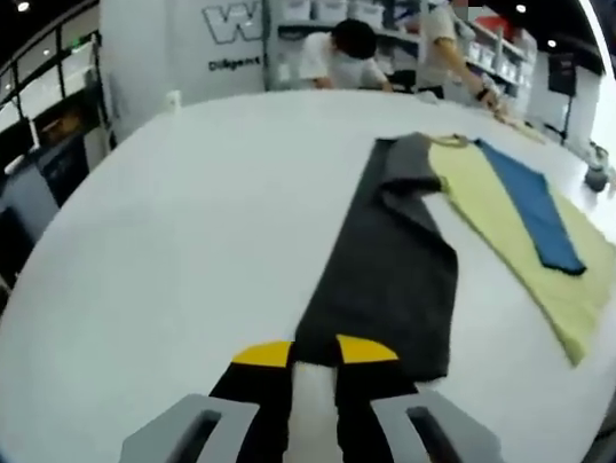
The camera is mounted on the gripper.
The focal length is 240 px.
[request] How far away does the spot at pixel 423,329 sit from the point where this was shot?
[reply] 5.0 inches
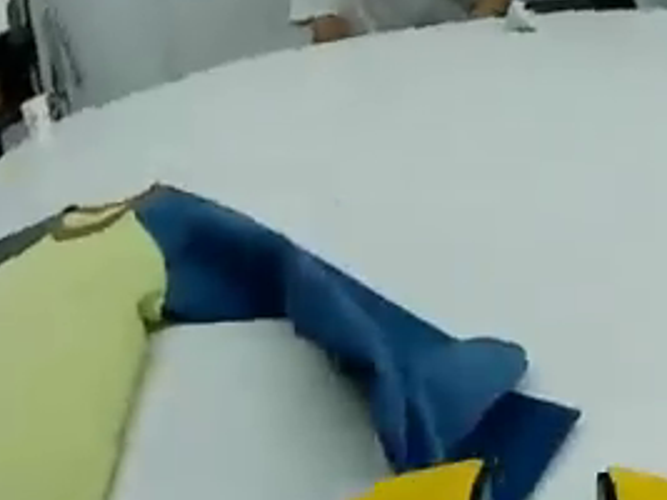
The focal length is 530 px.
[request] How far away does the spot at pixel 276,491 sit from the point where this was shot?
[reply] 7.6 inches
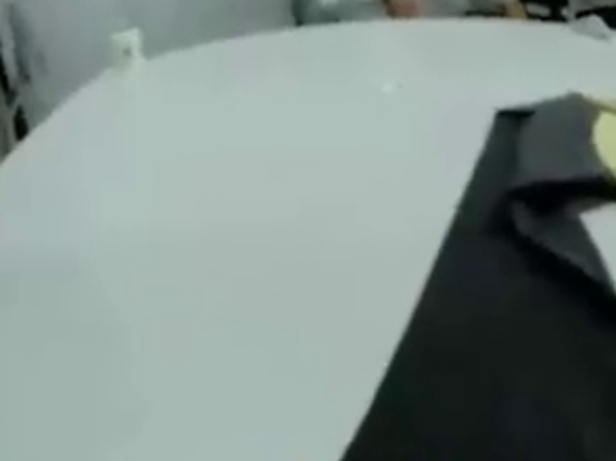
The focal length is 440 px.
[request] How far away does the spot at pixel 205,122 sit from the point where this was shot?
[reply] 16.6 inches
